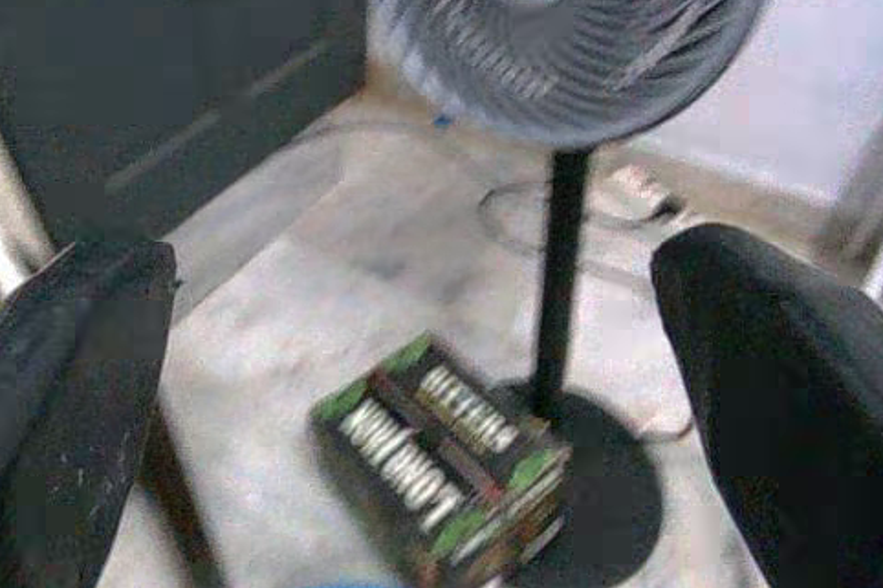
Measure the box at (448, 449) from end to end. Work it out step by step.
True size ≈ 25.9 cm
Edges: (390, 356), (522, 565)
Apparent size = √((522 − 390)² + (565 − 356)²) = 247 px
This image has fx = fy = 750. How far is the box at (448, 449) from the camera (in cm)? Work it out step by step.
Distance from the camera = focal length × true size ÷ apparent size = 750 × 25.9 ÷ 247 = 78.6 cm
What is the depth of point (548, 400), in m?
0.805
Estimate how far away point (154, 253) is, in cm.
9.1
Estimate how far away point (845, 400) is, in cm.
6.5
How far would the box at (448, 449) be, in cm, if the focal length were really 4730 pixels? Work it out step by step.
Distance from the camera = focal length × true size ÷ apparent size = 4730 × 25.9 ÷ 247 = 496.0 cm
